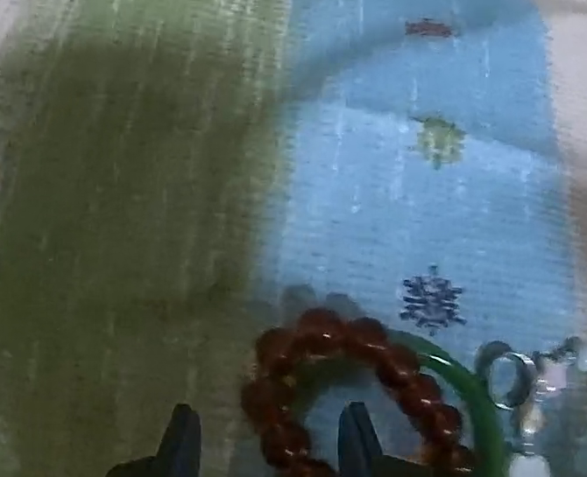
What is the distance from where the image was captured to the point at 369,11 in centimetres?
21.0

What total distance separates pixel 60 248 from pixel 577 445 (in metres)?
0.185

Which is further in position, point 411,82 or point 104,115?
point 411,82

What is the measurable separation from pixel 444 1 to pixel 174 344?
18.9cm

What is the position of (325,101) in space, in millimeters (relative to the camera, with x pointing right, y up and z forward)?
(11, 48, 185)

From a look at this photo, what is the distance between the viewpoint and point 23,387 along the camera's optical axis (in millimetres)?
131

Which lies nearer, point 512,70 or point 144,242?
point 144,242

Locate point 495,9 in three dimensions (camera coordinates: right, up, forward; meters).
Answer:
(0.096, 0.111, 0.228)

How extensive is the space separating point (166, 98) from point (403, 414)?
127 mm

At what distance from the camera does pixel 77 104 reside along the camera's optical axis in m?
0.165

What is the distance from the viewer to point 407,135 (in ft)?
0.616

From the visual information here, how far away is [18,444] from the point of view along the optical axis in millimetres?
124

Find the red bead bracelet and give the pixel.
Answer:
[304,405]

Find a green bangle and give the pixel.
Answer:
(488,414)

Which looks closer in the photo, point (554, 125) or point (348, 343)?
point (348, 343)

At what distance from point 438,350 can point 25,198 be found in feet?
0.451

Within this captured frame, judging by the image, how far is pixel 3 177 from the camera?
0.150 metres

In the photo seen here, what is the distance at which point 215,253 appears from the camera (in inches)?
6.27

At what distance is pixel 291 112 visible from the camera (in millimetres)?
181
